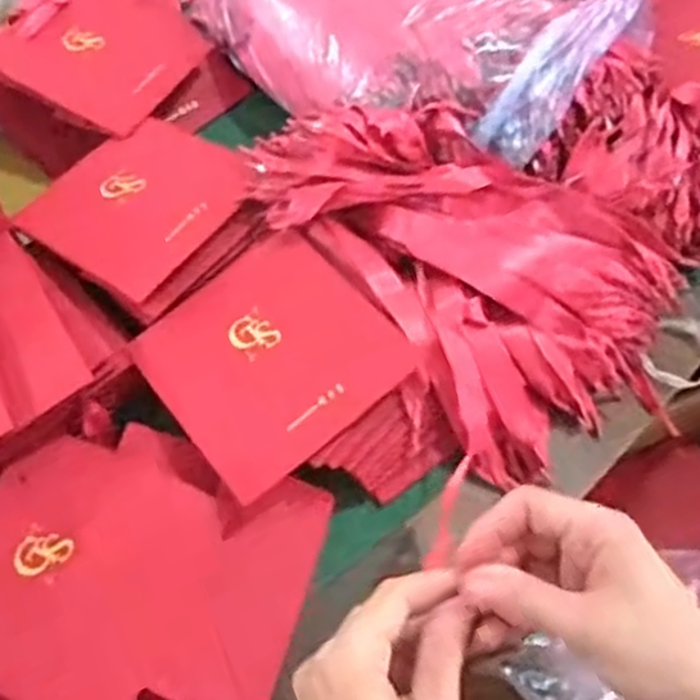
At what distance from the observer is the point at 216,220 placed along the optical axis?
1.821 feet

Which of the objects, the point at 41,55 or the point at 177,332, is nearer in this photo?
the point at 177,332

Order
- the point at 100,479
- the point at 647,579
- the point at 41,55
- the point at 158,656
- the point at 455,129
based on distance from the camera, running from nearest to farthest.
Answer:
the point at 647,579, the point at 158,656, the point at 100,479, the point at 455,129, the point at 41,55

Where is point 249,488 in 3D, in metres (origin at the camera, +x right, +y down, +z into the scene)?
(-0.058, 0.078, 0.480)

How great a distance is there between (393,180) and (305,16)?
173mm

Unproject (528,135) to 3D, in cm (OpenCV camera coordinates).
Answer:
(12.4, -15.0, 57.5)

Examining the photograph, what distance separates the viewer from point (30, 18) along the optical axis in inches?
25.14

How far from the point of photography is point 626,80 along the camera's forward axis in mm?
604

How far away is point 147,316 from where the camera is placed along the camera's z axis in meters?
0.533

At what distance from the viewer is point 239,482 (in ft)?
1.585

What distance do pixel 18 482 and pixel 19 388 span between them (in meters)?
0.060

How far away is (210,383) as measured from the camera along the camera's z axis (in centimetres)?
51.3

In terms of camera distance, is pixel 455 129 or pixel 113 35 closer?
pixel 455 129

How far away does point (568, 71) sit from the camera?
57.2cm

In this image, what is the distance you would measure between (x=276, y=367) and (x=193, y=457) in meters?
0.077

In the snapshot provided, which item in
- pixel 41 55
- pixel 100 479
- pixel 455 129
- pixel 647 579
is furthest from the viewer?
pixel 41 55

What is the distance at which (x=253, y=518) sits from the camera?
1.651ft

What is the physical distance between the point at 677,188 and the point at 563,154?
0.084m

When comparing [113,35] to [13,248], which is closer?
[13,248]

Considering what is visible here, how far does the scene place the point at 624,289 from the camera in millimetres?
556

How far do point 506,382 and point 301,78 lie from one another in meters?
0.287

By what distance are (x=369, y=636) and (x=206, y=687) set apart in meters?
0.136

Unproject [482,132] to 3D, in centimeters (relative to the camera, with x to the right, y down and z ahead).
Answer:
(9.4, -15.5, 58.4)
